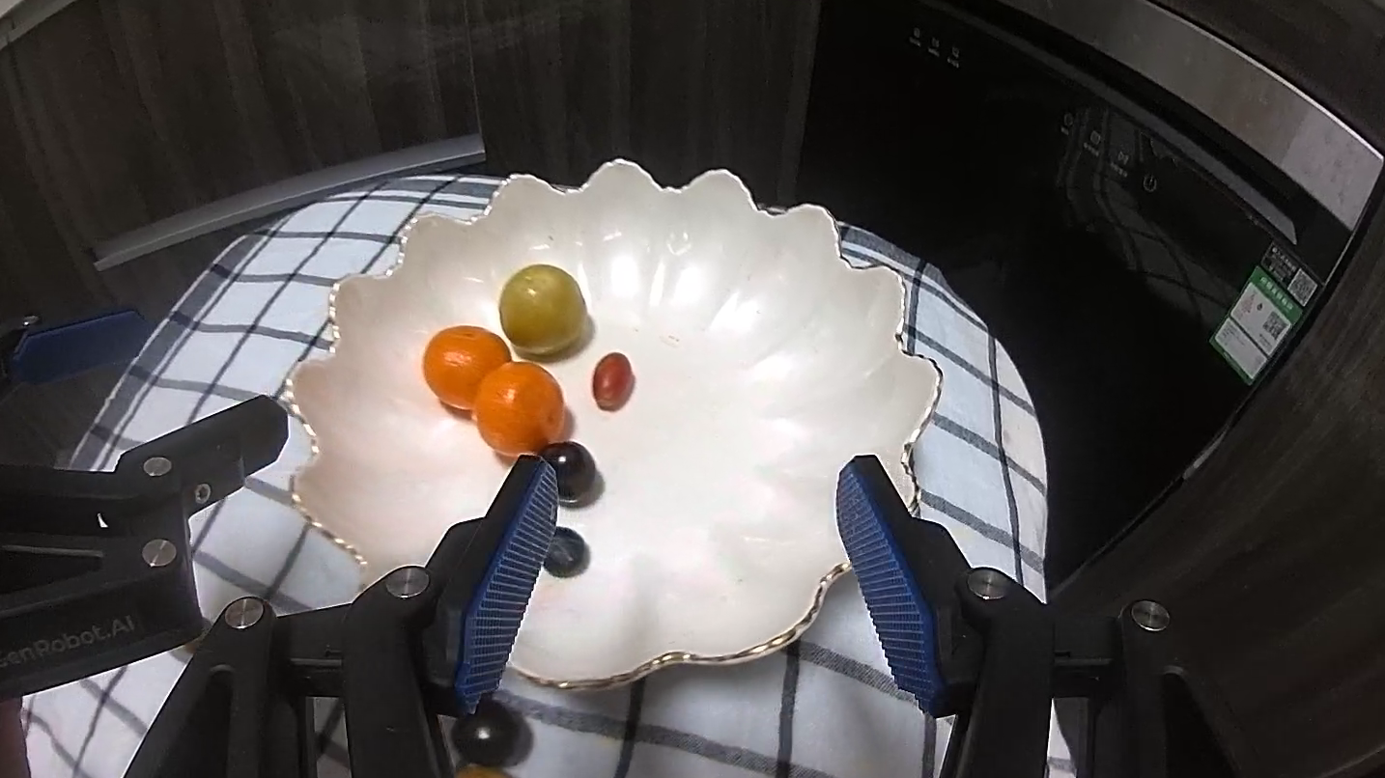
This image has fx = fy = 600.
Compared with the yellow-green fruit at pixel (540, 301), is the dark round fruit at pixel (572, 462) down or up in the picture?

Down.

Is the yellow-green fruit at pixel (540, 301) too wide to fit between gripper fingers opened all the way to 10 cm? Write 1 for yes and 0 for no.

0

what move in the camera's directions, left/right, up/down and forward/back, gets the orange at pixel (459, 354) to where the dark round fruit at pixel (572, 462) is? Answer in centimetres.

6.2 cm right; 4.3 cm down; 2.8 cm back.

